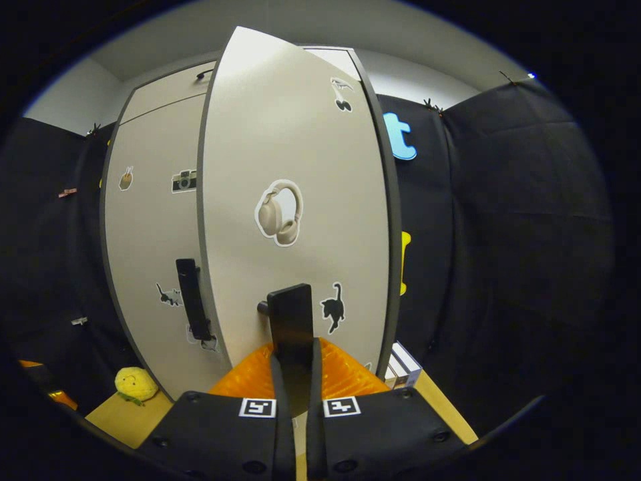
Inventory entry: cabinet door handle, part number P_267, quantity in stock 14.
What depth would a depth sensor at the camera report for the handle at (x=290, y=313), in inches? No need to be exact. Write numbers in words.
five inches
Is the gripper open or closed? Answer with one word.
Closed
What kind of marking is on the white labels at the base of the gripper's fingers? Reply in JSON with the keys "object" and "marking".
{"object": "white labels on the gripper", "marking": "black square fiducial patterns"}
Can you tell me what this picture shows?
A gripper with orange fingers is at the black handle of a pale cabinet door decorated with stickers, with dark curtains hanging around it.
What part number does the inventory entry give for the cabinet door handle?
The part number is P_267.
